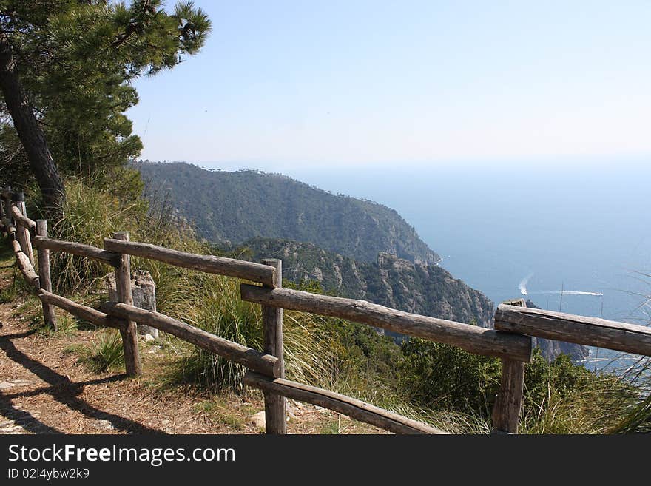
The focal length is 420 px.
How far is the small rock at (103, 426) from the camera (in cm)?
349.1
